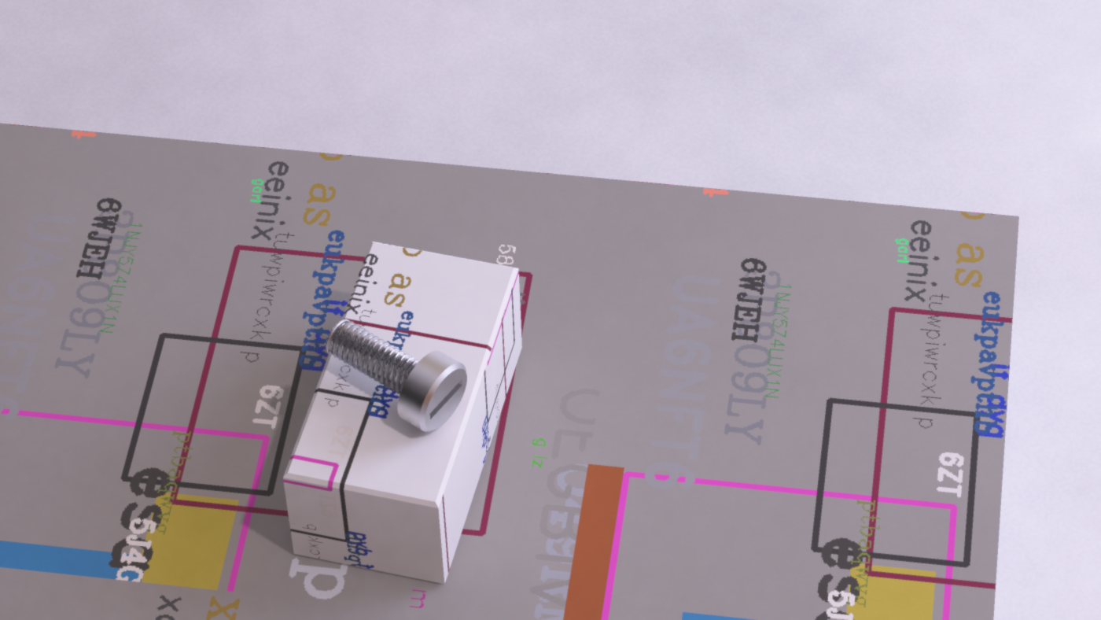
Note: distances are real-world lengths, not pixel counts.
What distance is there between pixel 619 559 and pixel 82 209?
0.150 m

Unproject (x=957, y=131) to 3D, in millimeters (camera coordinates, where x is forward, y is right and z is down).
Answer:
(766, 96, -42)

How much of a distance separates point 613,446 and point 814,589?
0.054 metres

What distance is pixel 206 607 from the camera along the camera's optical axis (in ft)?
2.129

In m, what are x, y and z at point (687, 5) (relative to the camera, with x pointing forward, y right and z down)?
(0.793, 0.034, -0.074)

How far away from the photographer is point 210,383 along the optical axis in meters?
0.684

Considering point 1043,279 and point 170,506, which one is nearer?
point 170,506

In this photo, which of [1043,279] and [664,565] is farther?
[1043,279]

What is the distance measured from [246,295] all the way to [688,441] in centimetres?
10.2

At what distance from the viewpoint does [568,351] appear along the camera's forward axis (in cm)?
68.7

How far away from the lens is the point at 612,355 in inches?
27.03

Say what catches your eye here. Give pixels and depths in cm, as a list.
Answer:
- box (381,459): 63.6 cm

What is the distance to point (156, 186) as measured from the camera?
2.357 feet

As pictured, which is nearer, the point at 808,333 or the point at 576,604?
the point at 576,604

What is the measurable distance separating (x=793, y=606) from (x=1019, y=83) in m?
0.183

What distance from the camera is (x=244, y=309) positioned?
696 mm

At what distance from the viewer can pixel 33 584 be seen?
2.143 feet

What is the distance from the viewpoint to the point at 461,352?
25.68 inches
